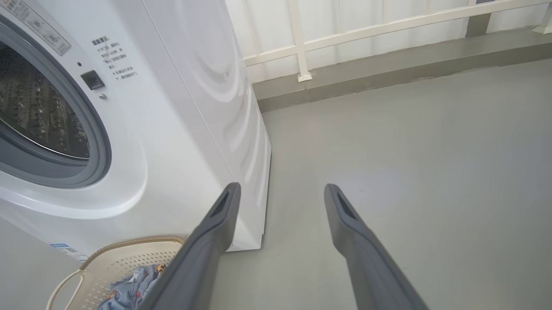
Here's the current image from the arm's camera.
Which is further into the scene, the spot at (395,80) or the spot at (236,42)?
The spot at (395,80) is more distant.

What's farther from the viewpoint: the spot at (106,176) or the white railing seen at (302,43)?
The farther one is the white railing seen at (302,43).

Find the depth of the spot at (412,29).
Estimated at 40.9in.

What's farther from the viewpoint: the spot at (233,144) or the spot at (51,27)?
The spot at (233,144), I'd say.

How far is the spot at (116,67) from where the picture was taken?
The camera is 9.5in from the spot at (116,67).

